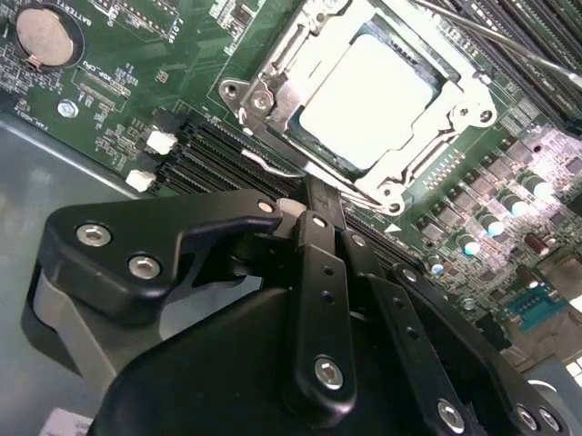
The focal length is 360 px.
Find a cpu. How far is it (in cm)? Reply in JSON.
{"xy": [368, 101], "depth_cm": 14.5}
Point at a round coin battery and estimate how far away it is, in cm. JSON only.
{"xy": [42, 31], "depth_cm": 13.2}
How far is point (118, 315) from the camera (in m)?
0.067
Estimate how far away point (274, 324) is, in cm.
7.7
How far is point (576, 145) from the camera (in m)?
0.164
